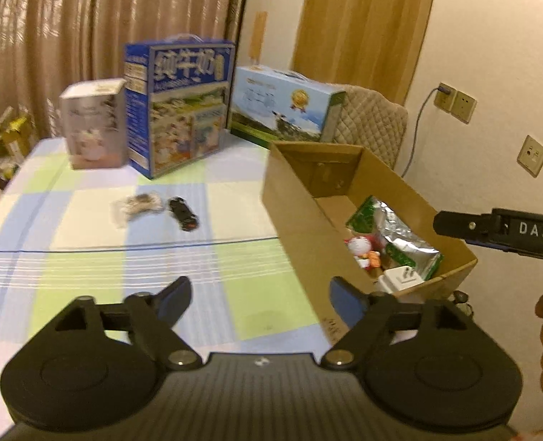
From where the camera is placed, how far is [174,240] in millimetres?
416

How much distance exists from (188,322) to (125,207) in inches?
9.41

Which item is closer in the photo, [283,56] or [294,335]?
[294,335]

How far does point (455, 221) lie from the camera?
17.8 cm

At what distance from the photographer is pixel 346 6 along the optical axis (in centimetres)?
60.0

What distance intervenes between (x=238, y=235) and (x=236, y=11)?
1.35m

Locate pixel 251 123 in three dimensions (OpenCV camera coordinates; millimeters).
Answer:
(-55, -268, 704)

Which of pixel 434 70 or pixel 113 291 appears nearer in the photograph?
pixel 113 291

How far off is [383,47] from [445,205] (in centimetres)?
58.5

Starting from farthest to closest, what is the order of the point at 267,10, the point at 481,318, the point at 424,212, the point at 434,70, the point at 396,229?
the point at 267,10 → the point at 434,70 → the point at 481,318 → the point at 396,229 → the point at 424,212

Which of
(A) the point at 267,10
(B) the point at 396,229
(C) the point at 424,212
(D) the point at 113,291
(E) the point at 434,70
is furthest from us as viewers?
(A) the point at 267,10

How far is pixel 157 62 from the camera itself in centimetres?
37.8

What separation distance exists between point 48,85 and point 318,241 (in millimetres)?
1730

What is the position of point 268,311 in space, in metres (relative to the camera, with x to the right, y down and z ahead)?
(-0.003, 0.124, 0.351)

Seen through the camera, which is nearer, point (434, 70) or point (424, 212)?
point (424, 212)

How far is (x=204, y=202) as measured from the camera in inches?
19.75

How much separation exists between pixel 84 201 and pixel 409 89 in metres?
1.12

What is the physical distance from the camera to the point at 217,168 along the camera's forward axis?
60.4 centimetres

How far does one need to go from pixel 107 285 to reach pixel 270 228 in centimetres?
29.3

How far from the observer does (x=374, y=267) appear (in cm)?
40.0

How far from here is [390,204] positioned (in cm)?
47.7

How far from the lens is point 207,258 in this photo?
403 millimetres

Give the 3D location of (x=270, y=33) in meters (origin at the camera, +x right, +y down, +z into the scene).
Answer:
(0.001, -0.710, 0.838)
